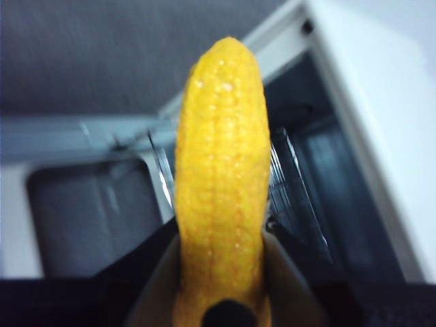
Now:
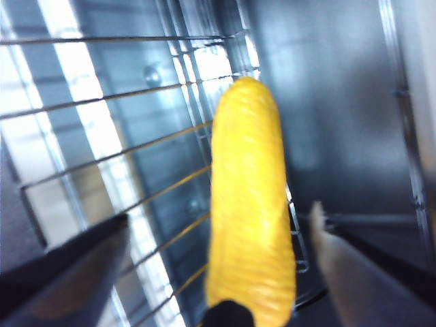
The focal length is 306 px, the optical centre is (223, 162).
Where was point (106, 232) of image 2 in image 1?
on the gripper
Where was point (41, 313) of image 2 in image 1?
on the gripper
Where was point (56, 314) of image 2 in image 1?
on the gripper
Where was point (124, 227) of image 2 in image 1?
on the gripper
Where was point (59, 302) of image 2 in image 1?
on the gripper
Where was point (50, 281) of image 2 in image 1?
on the gripper
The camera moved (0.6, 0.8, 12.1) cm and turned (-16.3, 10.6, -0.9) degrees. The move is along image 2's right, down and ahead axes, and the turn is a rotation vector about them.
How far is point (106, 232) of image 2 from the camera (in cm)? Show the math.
Same point in image 1: it moves with the camera, so can't triangulate
Estimated depth ≈ 9.1 cm
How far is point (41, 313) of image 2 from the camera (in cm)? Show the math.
Same point in image 1: it moves with the camera, so can't triangulate
Estimated depth ≈ 5.3 cm
